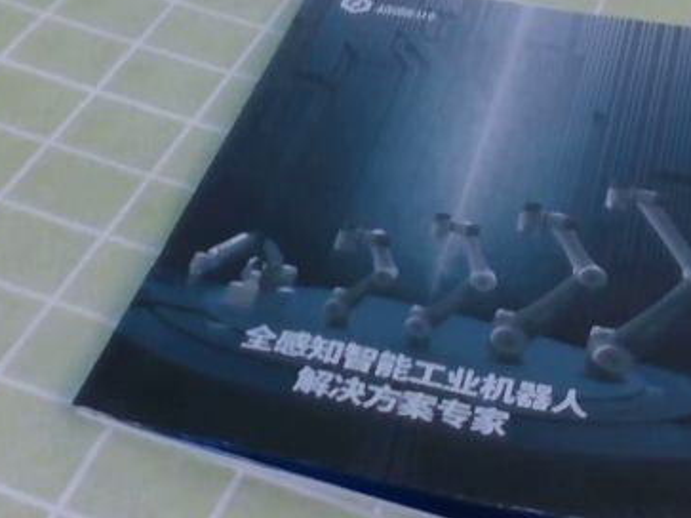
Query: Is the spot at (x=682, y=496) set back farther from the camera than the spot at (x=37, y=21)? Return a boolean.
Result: false
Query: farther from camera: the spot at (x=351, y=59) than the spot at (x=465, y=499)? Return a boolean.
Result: true
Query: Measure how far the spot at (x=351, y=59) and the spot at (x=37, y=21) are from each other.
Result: Just about 146mm.
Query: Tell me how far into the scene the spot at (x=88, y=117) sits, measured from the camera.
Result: Maybe 504mm.
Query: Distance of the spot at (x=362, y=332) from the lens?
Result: Around 423mm.
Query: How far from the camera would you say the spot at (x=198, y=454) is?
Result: Looks like 386mm.
